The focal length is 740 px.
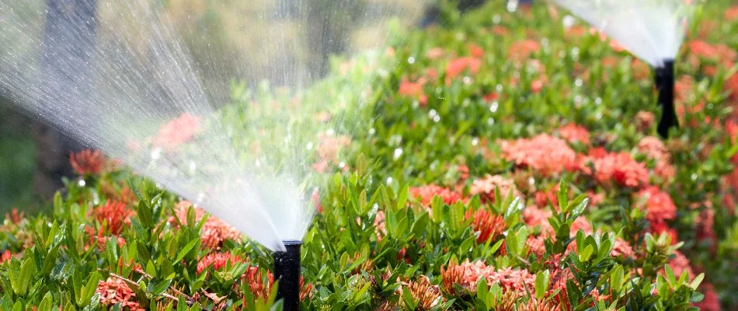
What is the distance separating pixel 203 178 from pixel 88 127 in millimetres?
446

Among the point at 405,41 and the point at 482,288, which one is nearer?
the point at 482,288

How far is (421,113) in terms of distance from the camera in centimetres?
387

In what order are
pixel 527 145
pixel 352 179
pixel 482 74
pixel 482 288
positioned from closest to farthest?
pixel 482 288 < pixel 352 179 < pixel 527 145 < pixel 482 74

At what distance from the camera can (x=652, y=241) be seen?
243cm

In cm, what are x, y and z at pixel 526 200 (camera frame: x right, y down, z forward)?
(64, 18, 303)

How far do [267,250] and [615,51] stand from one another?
12.7 feet

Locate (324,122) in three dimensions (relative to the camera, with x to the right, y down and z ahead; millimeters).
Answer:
(-211, -156, 3498)

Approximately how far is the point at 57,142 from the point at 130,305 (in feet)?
13.3

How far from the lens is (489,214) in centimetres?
241

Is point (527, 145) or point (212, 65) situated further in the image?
point (527, 145)

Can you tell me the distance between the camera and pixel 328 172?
8.45 feet

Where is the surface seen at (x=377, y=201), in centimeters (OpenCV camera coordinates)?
(3, 16, 255)

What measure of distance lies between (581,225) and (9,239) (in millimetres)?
1979

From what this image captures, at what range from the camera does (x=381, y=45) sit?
489 centimetres

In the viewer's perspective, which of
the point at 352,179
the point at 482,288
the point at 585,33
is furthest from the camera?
the point at 585,33

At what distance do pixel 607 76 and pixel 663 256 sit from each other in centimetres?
262

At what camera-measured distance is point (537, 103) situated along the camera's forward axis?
4066 mm

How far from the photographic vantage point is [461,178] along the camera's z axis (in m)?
3.16

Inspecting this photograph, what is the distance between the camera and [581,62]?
5152 millimetres

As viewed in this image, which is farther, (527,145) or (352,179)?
(527,145)

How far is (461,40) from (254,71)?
3.01 meters

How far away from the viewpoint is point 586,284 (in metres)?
2.06
